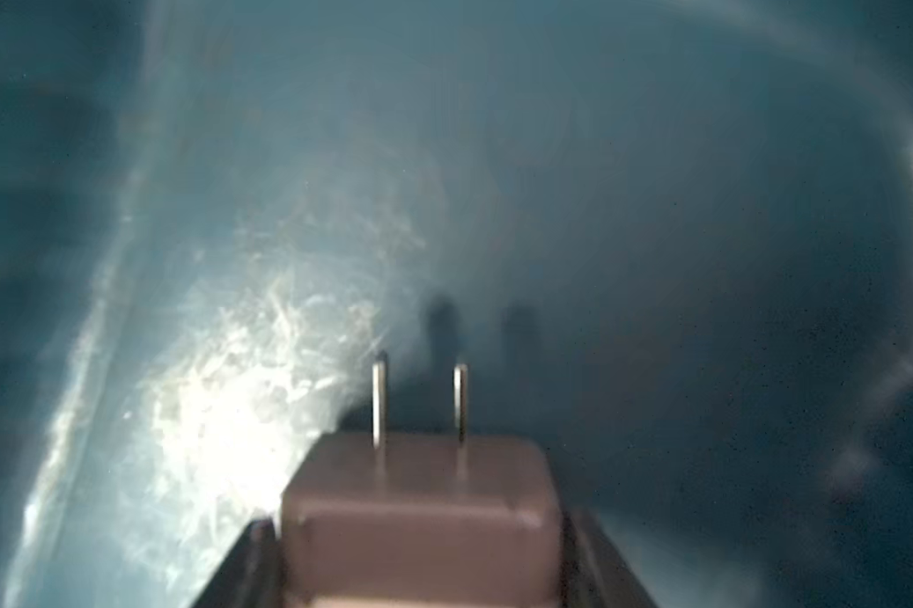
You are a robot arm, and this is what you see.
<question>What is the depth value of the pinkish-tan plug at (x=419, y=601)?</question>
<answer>Looks like 3.0 in.</answer>
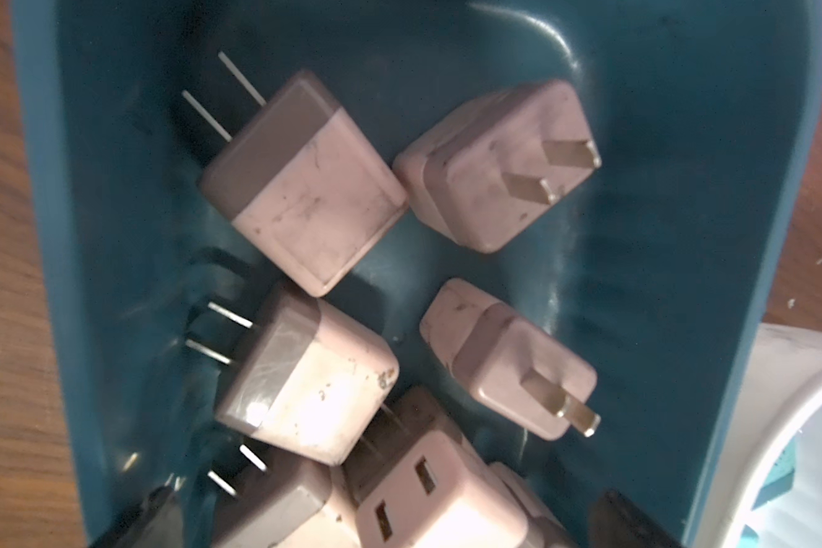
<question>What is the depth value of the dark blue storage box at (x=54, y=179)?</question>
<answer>Looks like 2.4 in.</answer>
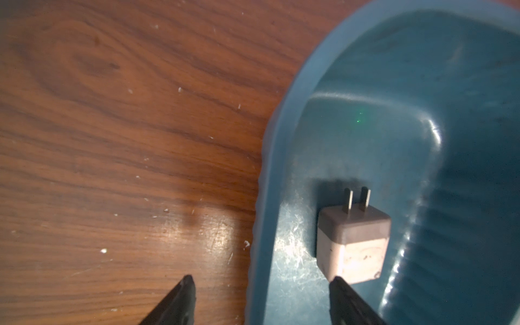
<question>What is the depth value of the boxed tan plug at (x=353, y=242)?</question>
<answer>Looks like 4.3 in.</answer>
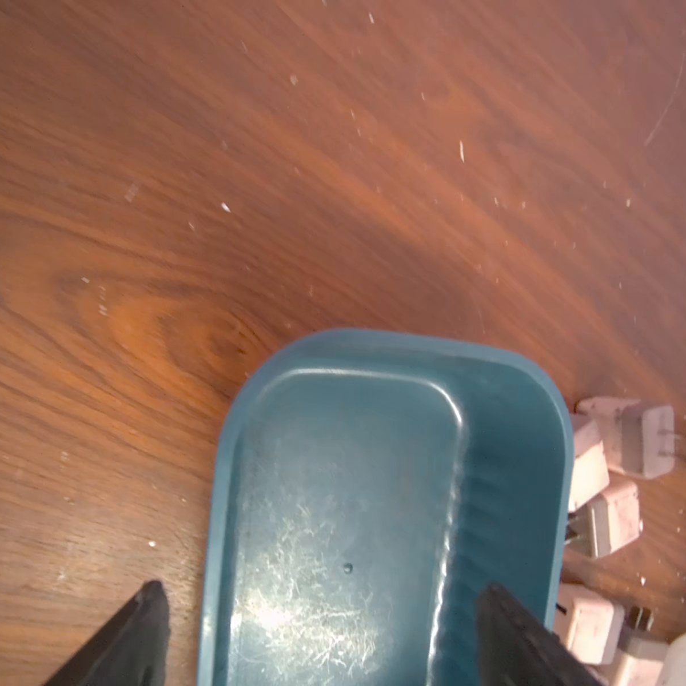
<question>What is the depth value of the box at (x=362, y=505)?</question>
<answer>Looks like 8.6 in.</answer>
